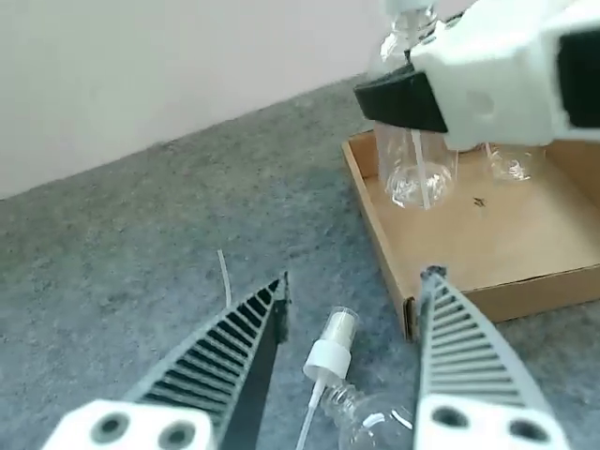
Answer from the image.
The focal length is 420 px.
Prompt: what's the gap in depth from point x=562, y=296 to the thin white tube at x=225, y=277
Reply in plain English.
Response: My estimate is 7.9 cm.

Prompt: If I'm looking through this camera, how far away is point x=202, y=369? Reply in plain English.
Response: Looks like 9.4 cm.

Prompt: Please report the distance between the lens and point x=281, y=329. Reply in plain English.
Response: Around 12.5 cm.

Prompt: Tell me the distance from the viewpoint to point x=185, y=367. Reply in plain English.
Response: Estimated at 9.3 cm.

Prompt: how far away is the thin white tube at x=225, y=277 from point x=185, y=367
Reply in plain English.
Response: About 21.1 cm, straight-line.

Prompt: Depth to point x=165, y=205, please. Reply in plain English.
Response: The depth is 37.5 cm.

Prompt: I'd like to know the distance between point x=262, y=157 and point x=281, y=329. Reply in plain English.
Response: approx 28.7 cm

